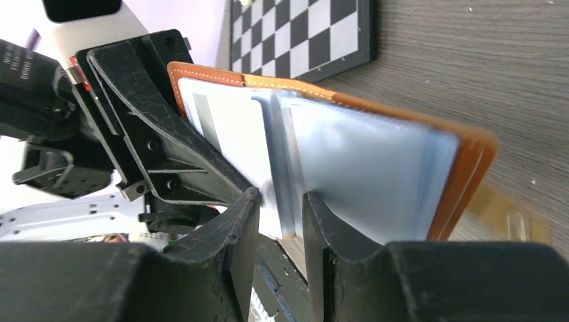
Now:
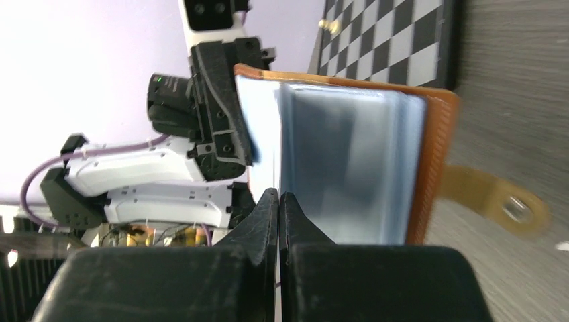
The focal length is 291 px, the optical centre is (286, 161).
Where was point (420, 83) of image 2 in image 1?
[342, 55]
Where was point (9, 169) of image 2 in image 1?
out of view
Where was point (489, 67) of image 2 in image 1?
[407, 36]
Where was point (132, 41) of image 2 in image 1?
out of view
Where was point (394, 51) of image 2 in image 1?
[312, 23]
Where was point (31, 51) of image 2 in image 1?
out of view
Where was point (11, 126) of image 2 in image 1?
out of view
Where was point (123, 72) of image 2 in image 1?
out of view
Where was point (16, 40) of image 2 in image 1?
out of view
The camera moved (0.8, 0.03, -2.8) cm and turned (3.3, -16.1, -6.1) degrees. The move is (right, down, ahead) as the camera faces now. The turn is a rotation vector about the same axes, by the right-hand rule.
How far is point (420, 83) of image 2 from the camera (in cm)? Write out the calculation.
Same point in image 1: (342, 55)
Lens distortion: small
With the camera's turn undone = (342, 55) rotated by (-3.3, 16.1, 6.1) degrees = (444, 75)
Shift in x = 444 - 420 = 24 px
Pixels from centre = 444 - 286 = 158 px
Depth = (focal length · move right - pixels from centre · move ahead) / shift = (291 · 0.8 - 158 · (-2.8)) / 24 = (232.8 - (-442.4)) / 24 = 675.2 / 24 = 28.1 cm
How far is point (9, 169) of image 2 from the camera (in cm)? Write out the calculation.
Same point in image 1: out of view, so can't triangulate
Estimated depth ≈ 70.5 cm
